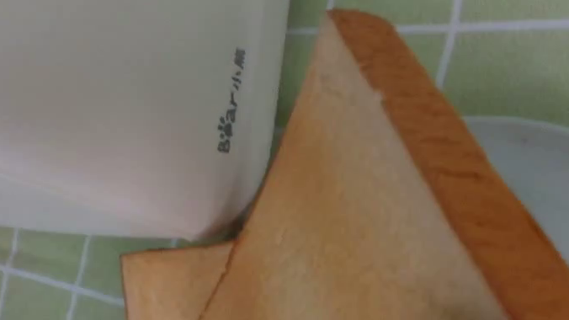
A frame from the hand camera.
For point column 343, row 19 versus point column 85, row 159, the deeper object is point column 85, row 159.
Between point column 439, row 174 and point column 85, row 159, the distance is 113 millimetres.
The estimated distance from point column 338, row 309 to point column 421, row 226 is 34 millimetres.
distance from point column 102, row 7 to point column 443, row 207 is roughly 126 millimetres
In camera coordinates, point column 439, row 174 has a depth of 116 millimetres.
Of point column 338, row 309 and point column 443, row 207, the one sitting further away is point column 338, row 309.
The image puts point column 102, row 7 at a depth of 204 millimetres.
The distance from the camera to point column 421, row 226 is 115 millimetres.
